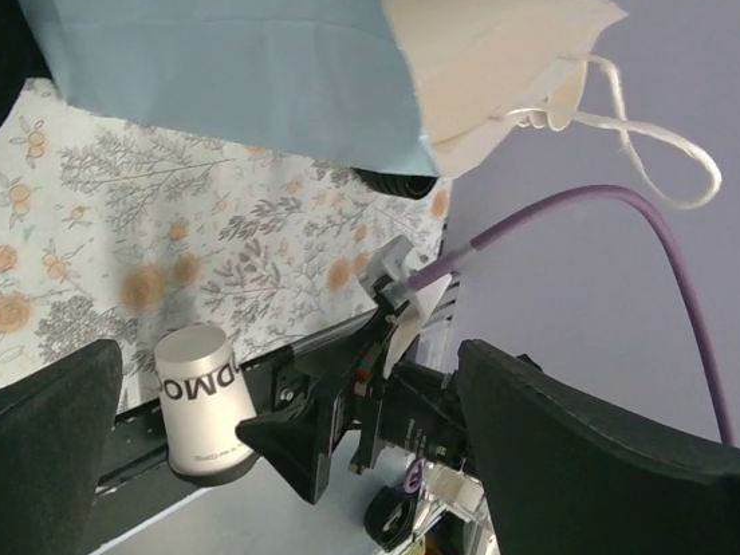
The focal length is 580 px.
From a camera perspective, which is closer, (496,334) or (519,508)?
(519,508)

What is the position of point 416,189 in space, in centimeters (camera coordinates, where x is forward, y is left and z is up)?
(62.4, -4.7, 9.4)

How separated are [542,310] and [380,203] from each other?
333 mm

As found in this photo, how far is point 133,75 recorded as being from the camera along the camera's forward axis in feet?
0.92

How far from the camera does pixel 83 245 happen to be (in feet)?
1.28

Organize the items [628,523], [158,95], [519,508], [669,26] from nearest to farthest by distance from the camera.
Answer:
[628,523], [519,508], [158,95], [669,26]

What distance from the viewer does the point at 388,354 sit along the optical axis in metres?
0.37

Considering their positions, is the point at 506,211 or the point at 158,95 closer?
the point at 158,95

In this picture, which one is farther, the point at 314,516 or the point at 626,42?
the point at 314,516

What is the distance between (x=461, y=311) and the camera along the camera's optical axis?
3.131ft

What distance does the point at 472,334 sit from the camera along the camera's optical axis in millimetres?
954

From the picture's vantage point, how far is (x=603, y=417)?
0.10 metres

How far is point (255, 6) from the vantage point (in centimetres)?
20.6

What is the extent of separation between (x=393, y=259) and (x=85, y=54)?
0.21 meters

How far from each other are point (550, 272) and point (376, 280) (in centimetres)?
57.2

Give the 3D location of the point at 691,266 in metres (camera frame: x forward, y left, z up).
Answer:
(0.752, -0.389, 0.014)

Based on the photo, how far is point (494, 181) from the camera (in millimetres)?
868

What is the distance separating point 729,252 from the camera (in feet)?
2.38

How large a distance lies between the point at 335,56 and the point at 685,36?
65.3 cm

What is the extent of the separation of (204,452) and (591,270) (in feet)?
1.92

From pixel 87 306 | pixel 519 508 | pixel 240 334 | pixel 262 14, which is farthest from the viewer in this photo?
pixel 240 334

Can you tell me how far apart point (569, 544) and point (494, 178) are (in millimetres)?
808

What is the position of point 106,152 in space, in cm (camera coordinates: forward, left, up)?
(38.4, 18.5, 8.8)
